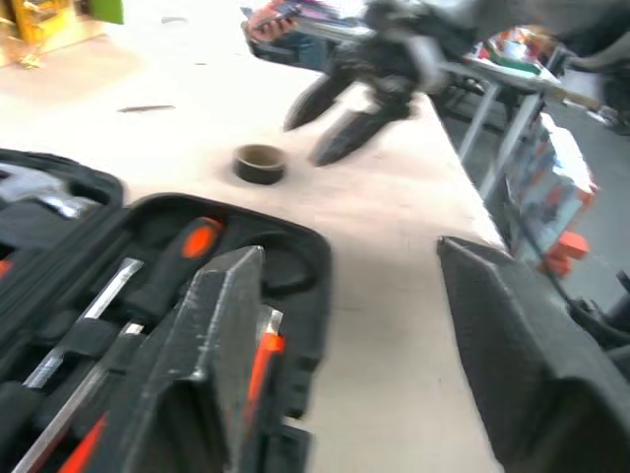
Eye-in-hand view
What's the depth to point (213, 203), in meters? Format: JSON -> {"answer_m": 0.257}
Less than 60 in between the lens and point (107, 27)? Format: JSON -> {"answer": true}
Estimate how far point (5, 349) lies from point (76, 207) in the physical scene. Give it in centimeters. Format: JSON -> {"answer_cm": 9.8}
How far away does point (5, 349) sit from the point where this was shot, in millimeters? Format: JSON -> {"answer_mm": 166}
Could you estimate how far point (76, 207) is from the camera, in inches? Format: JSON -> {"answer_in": 9.3}
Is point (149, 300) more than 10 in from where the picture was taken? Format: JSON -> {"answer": false}
